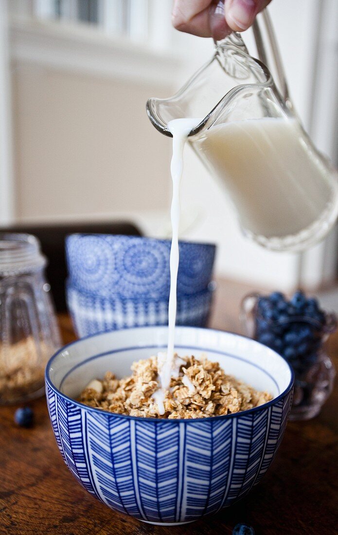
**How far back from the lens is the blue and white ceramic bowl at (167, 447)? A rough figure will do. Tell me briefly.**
35 cm, roughly.

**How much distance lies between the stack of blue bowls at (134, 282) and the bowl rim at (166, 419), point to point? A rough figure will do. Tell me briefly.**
I get 22 cm.

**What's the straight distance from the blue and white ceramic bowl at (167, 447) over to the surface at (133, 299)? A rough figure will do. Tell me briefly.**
22 cm

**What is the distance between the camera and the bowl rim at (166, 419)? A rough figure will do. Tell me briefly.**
34 cm from the camera.

